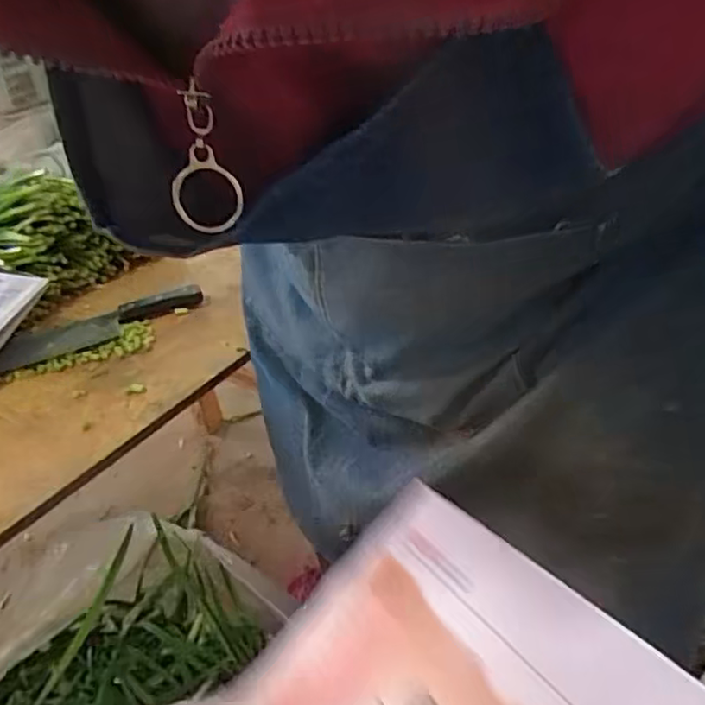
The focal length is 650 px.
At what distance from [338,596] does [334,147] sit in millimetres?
281

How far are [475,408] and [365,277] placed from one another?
110mm

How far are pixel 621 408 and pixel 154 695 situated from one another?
44.8 centimetres

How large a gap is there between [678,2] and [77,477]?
558 millimetres

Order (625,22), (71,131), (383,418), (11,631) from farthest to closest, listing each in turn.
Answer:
(11,631), (383,418), (71,131), (625,22)

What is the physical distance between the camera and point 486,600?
1.001ft

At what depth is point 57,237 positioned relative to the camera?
2.733ft

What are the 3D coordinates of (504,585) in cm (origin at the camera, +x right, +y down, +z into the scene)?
(7.1, 10.9, 30.5)

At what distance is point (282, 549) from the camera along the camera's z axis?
113.6 centimetres

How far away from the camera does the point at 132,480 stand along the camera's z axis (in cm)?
122.4

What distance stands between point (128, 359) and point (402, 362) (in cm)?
40.7

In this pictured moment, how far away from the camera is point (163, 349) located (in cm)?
72.8

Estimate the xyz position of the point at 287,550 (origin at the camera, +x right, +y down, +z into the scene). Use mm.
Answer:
(-113, 345, 1130)

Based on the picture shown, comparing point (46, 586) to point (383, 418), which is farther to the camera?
point (46, 586)

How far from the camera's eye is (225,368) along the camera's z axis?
2.258 feet

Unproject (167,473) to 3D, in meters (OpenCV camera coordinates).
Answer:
(-0.369, 0.242, 1.294)

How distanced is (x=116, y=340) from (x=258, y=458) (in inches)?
27.27

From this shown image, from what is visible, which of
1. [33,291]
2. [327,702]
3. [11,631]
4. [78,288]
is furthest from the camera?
[78,288]

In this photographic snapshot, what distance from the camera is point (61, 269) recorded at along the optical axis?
84.4cm

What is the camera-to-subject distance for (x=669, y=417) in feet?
1.189

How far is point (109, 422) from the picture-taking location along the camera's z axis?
0.623 metres

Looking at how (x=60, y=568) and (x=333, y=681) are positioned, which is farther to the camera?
(x=60, y=568)

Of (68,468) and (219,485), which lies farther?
(219,485)
